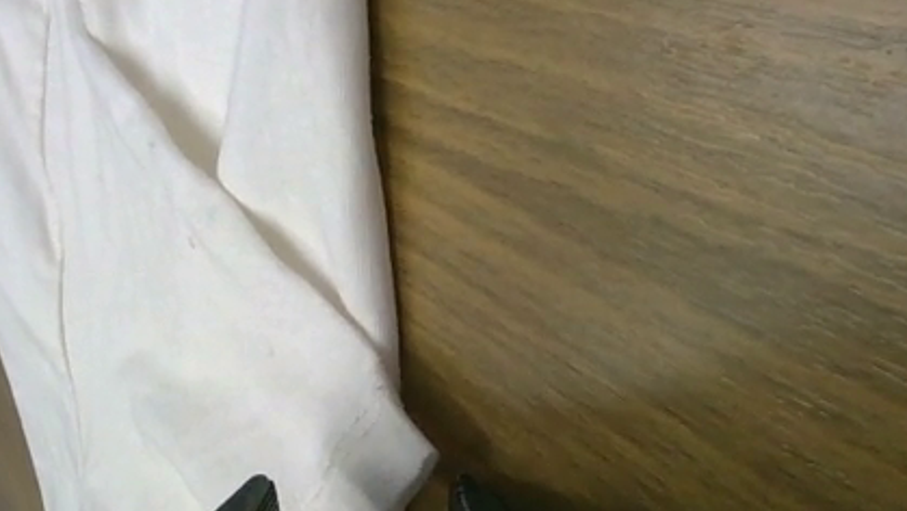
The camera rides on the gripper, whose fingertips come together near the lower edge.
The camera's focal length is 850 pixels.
range to the white cloth at pixel 146,20 from gripper tips: 0.121 metres
